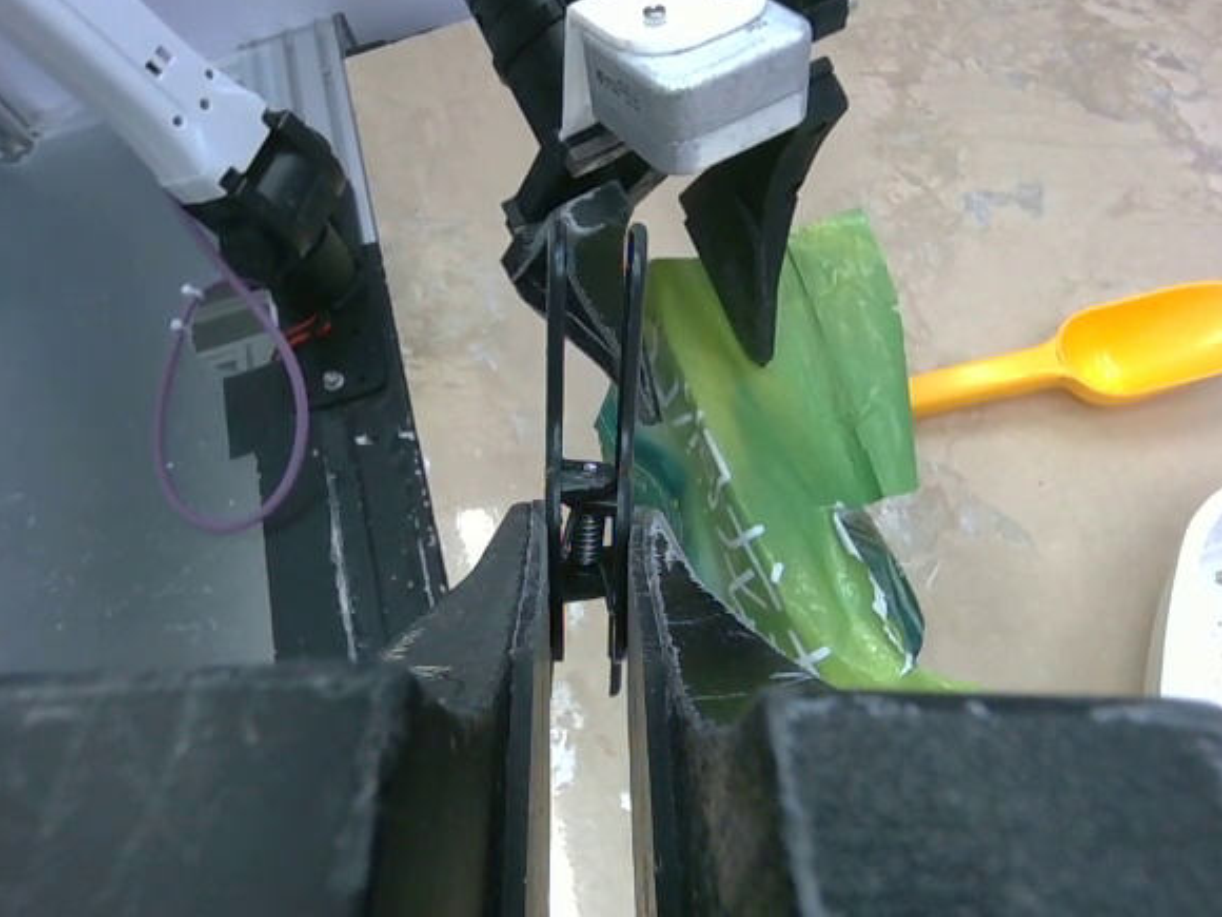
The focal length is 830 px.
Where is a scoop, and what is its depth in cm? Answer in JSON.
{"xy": [1142, 346], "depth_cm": 47.8}
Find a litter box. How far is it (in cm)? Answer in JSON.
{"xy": [1204, 644], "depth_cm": 43.8}
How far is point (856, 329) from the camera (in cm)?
35.2
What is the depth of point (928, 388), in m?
0.493
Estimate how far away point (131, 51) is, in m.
0.417
